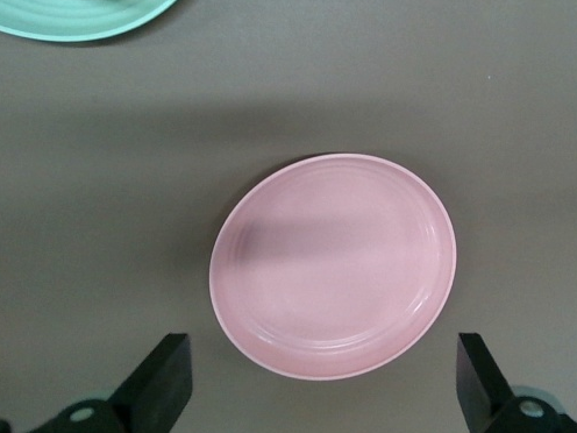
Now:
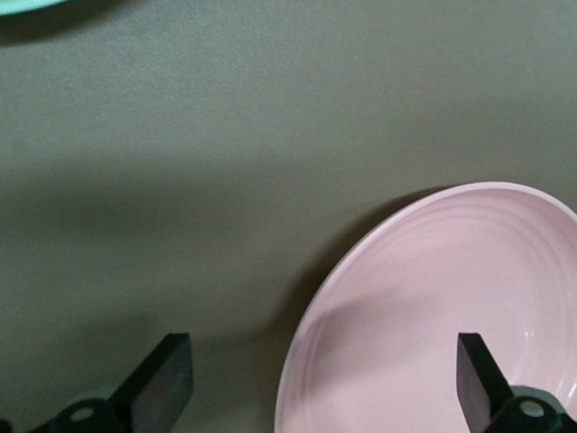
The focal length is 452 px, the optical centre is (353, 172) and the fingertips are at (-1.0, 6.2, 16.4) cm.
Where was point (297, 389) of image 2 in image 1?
[230, 258]
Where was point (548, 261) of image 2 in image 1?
[412, 207]
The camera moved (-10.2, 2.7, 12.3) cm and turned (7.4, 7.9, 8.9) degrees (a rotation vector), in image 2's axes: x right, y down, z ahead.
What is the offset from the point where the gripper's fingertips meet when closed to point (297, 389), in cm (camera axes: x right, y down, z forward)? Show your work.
Same point in image 1: (230, 258)
Lens distortion: small
With the camera's turn undone = (230, 258) rotated by (-7.4, -7.9, -8.9) degrees = (175, 351)
Disparity in x = 175 − 297 = -122 px
Pixels from centre = 175 − 353 = -178 px
Depth = (focal length × move right − pixels from centre × move ahead) / disparity = (452 × (-10.2) − (-178) × 12.3) / (-122) = (-4610.4 − (-2189.4)) / (-122) = -2421 / (-122) = 19.8 cm
Right of the camera = (x − centre x) × depth / focal length = (297 − 353) × 19.8 / 452 = -2.5 cm
Down from the camera = (y − centre y) × depth / focal length = (389 − 172) × 19.8 / 452 = 9.5 cm
From the fingertips = (right, down, depth) − fingertips = (-2.5, 9.5, 19.8) − (-1.0, 6.2, 16.4) = (-1.5, 3.3, 3.4) cm
Is that point where the fingertips would close? no
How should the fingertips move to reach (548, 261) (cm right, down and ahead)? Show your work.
Same point in image 1: (412, 207)
Lens distortion: small
With the camera's turn undone = (412, 207) rotated by (-7.4, -7.9, -8.9) degrees = (359, 261)
Disparity in x = 359 − 548 = -189 px
Pixels from centre = 359 − 353 = 6 px
Depth = (focal length × move right − pixels from centre × move ahead) / disparity = (452 × (-10.2) − 6 × 12.3) / (-189) = (-4610.4 − 73.8) / (-189) = -4684.2 / (-189) = 24.8 cm
Right of the camera = (x − centre x) × depth / focal length = (548 − 353) × 24.8 / 452 = 10.7 cm
Down from the camera = (y − centre y) × depth / focal length = (261 − 172) × 24.8 / 452 = 4.9 cm
From the fingertips = (right, down, depth) − fingertips = (10.7, 4.9, 24.8) − (-1.0, 6.2, 16.4) = (11.7, -1.3, 8.4) cm
Is that point where the fingertips would close? no
